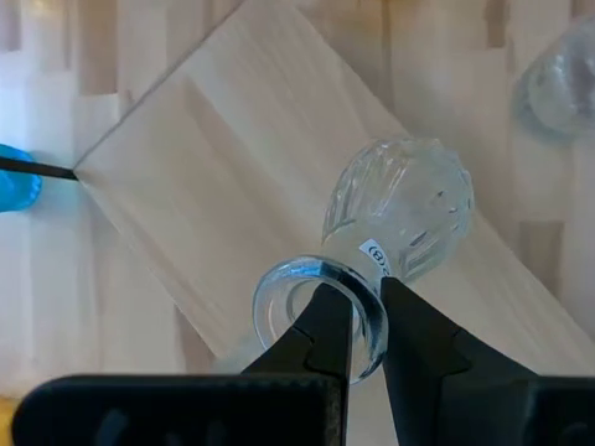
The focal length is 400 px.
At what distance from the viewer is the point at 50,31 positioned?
365 mm

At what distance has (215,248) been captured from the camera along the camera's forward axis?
0.929ft

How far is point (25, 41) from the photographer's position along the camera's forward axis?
1.215 feet

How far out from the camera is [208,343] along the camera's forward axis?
0.284 meters

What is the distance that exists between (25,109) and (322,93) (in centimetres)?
27.5

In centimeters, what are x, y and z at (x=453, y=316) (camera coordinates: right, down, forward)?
(9.9, 6.0, 24.7)

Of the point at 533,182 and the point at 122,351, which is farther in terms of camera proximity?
the point at 122,351

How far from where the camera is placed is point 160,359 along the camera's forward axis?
343mm

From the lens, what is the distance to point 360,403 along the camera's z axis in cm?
26.1

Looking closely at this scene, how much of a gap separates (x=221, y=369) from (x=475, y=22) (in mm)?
331

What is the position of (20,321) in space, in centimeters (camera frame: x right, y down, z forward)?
(-24.3, 8.7, 37.3)

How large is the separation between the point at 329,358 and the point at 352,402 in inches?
8.86

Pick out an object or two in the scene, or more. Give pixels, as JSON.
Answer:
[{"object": "clear cut-glass vase", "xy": [410, 212]}]

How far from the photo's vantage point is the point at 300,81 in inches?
10.58

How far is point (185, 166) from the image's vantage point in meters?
0.288

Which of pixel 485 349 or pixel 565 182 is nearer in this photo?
pixel 485 349

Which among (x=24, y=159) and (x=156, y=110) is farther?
(x=24, y=159)

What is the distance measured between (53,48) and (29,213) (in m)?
0.145
